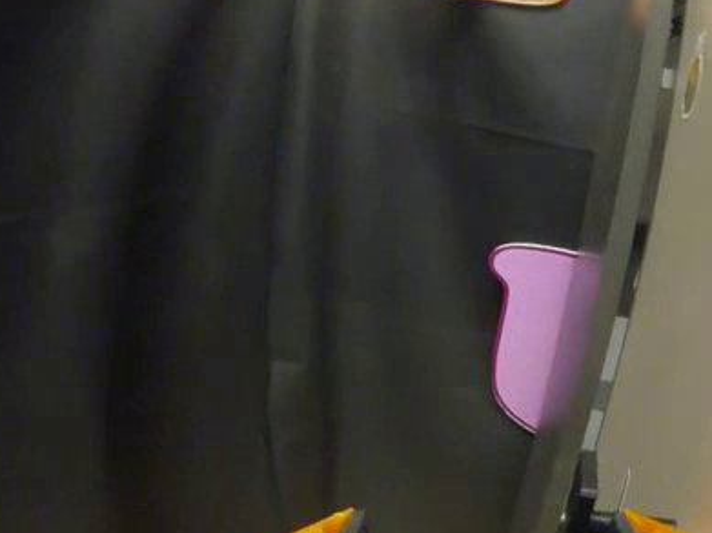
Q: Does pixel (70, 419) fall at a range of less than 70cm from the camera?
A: Yep
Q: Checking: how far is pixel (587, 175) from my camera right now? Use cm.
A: 61cm, roughly.
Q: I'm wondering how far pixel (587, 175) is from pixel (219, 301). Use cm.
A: I'd say 43cm.
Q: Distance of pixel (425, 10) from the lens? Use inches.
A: The camera is 25in from pixel (425, 10).
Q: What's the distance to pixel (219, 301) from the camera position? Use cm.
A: Around 60cm.
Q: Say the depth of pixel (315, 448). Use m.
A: Around 0.74m.
